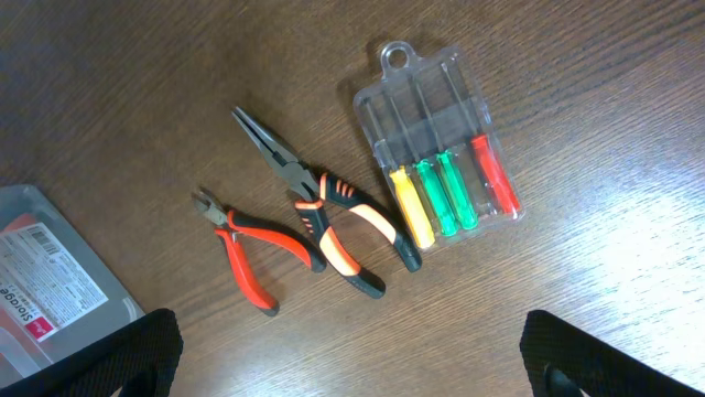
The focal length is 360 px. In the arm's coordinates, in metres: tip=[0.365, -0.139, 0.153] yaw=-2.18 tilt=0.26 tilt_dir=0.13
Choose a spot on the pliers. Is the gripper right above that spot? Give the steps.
Pliers: pixel (322, 189)
Spot straight below the gripper: (390, 195)
Gap right in the image ~ -0.045 m
Gap up in the image ~ 0.004 m
Image right, in the arm's axes = (cos(yaw), sin(yaw)) = (cos(-2.18), sin(-2.18)) = (-0.572, -0.820)
Image up, in the arm's axes = (-sin(yaw), cos(yaw)) = (0.820, -0.572)
Move = gap right * image right + gap up * image up = -0.045 * (-0.572, -0.820) + 0.004 * (0.820, -0.572) = (0.029, 0.035) m
Goal = tip + move = (0.365, -0.139) + (0.029, 0.035) = (0.394, -0.104) m
Length of the move = sqrt(0.029**2 + 0.035**2) = 0.045 m
Lined up (within 0.02 m)? 0.045 >= 0.02, so no
